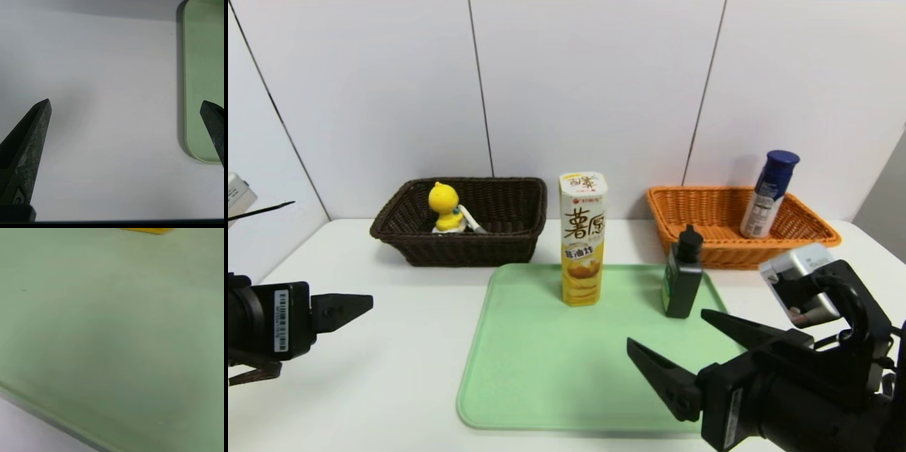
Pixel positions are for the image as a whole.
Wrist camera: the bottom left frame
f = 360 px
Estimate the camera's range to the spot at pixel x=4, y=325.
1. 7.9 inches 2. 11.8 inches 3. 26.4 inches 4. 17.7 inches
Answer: 2
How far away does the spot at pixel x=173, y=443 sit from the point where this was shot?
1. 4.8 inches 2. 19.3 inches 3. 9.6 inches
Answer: 3
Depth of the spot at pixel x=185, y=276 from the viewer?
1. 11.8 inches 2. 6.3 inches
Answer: 1
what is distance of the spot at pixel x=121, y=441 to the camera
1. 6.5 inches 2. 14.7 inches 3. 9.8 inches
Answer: 3
